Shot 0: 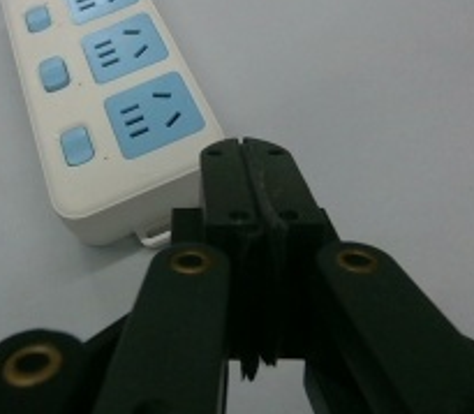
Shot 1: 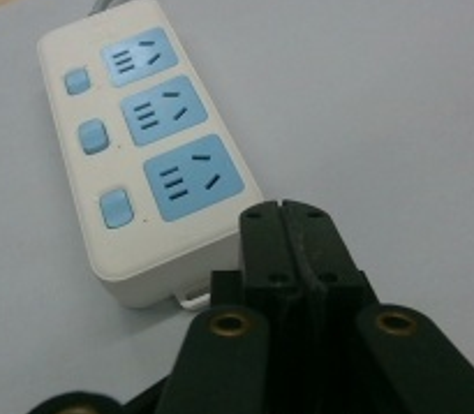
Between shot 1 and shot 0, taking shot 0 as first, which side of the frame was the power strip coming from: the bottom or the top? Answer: the top
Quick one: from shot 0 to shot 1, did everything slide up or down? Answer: down
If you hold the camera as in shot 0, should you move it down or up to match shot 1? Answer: up
